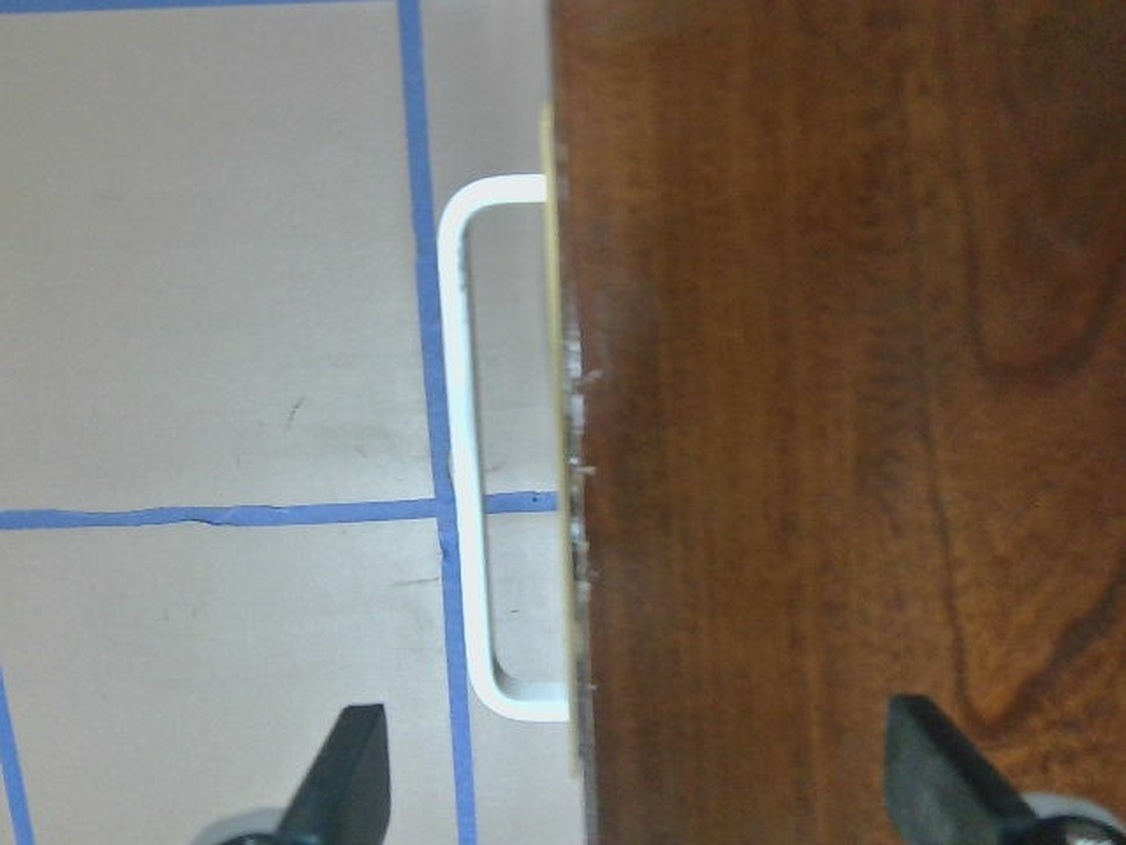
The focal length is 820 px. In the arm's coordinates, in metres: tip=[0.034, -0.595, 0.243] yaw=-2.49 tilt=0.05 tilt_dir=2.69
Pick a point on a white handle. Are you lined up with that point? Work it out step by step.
White handle: pixel (518, 699)
Where the gripper would land: (616, 639)
Gap right in the image ≈ -0.028 m
Gap up in the image ≈ -0.043 m
Image right, in the arm's axes = (cos(yaw), sin(yaw)) = (cos(-2.49), sin(-2.49)) = (-0.795, -0.606)
Image up, in the arm's axes = (-sin(yaw), cos(yaw)) = (0.606, -0.795)
Move = gap right × image right + gap up × image up = -0.028 × (-0.795, -0.606) + (-0.043) × (0.606, -0.795) = (-0.004, 0.051) m
Target = tip + move = (0.034, -0.595) + (-0.004, 0.051) = (0.030, -0.544) m
Distance to move = √((-0.004)² + 0.051²) = 0.051 m
Lined up (within 0.02 m)? 0.051 ≥ 0.02, so no
